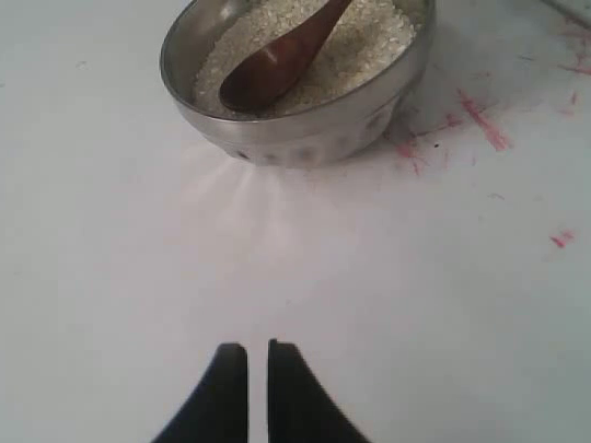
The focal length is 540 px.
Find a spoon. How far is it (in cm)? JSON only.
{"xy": [268, 73], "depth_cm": 37.8}
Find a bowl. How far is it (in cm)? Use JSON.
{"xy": [324, 133], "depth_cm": 31.2}
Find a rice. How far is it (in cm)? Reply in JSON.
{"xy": [373, 32], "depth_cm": 38.3}
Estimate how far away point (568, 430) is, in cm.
24.6
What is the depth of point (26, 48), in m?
0.608
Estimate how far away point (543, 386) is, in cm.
26.1
